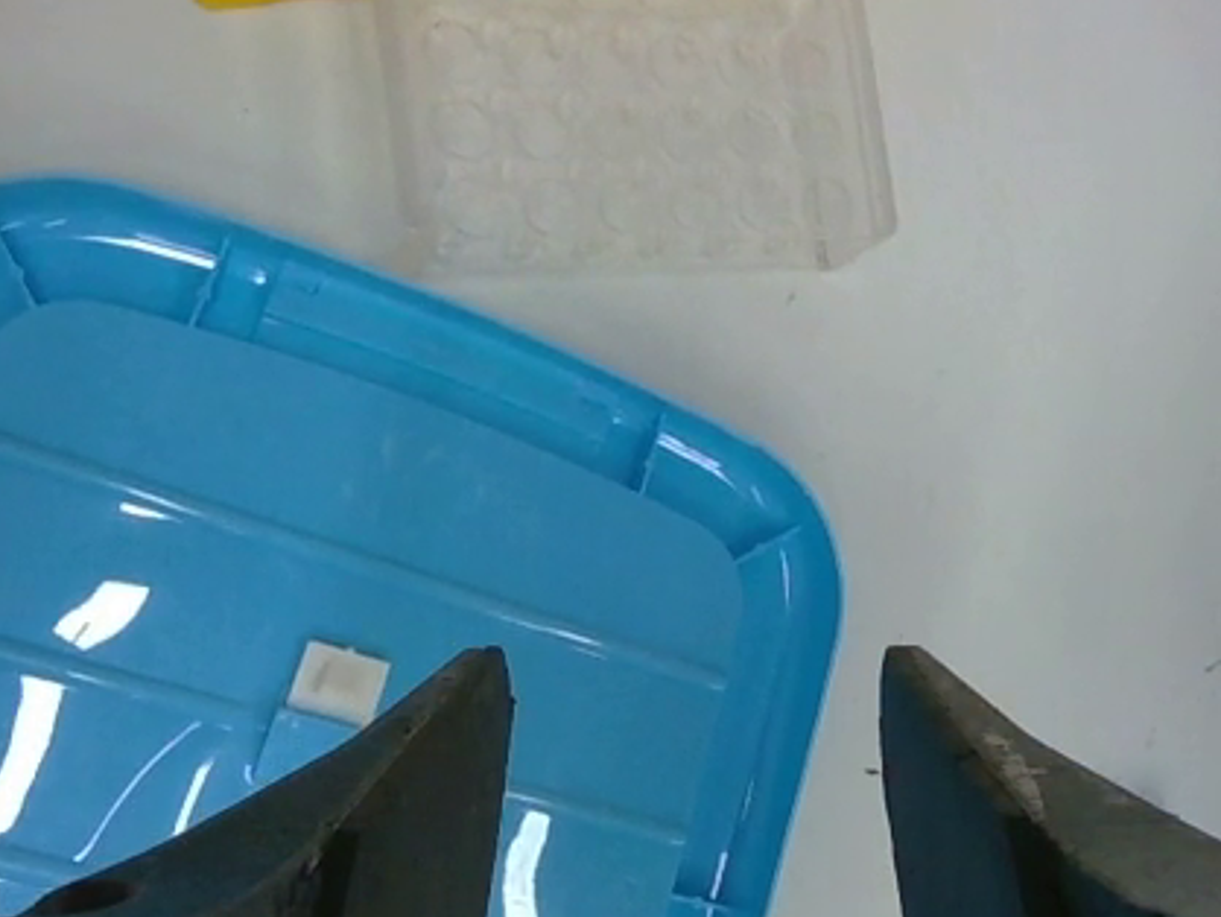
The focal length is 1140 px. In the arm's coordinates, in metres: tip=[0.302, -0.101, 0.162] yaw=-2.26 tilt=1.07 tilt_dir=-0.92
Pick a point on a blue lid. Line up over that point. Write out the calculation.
Blue lid: pixel (115, 448)
Spot straight below the gripper: (470, 682)
Offset right in the picture ≈ -0.082 m
Offset up in the picture ≈ 0.052 m
Picture right, in the arm's axes = (cos(yaw), sin(yaw)) = (cos(-2.26), sin(-2.26)) = (-0.636, -0.772)
Picture up, in the arm's axes = (-sin(yaw), cos(yaw)) = (0.772, -0.636)
Move = offset right · picture right + offset up · picture up = -0.082 · (-0.636, -0.772) + 0.052 · (0.772, -0.636) = (0.092, 0.030) m
Goal = tip + move = (0.302, -0.101) + (0.092, 0.030) = (0.394, -0.071) m
Length of the move = √(0.092² + 0.030²) = 0.097 m
Already lined up (within 0.02 m)? 0.097 ≥ 0.02, so no
